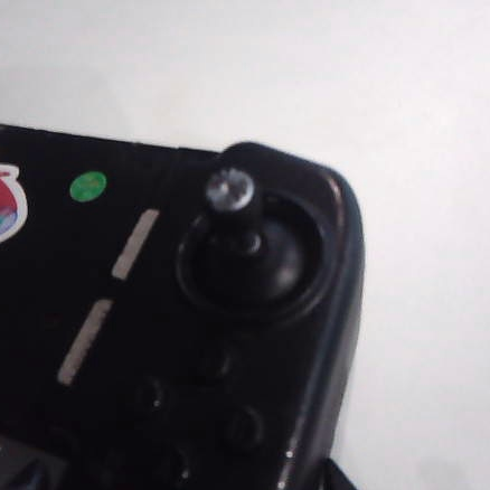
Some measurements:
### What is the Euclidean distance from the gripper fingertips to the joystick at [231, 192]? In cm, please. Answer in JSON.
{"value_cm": 5.2}

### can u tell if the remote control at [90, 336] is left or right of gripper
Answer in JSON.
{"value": "left"}

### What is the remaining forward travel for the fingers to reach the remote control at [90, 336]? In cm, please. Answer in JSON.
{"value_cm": 1.9}

